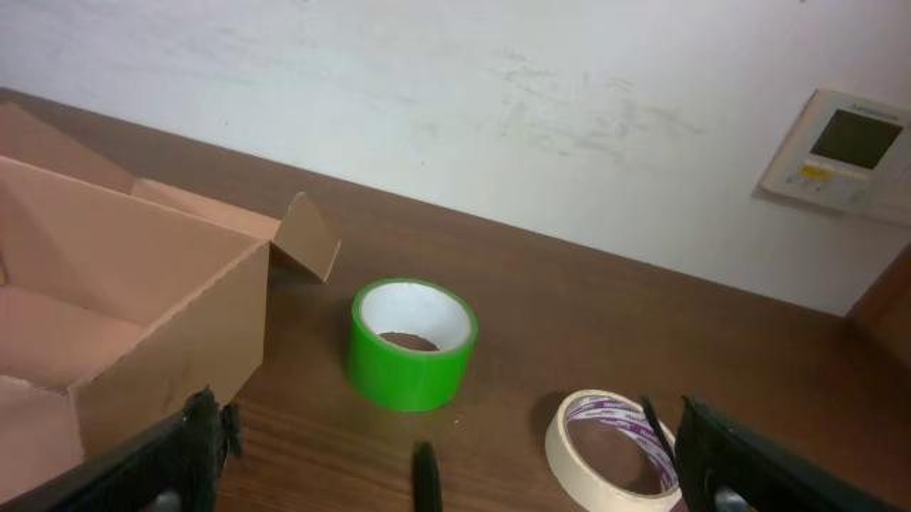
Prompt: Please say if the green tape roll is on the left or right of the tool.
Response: left

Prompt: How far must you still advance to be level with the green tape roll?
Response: 164mm

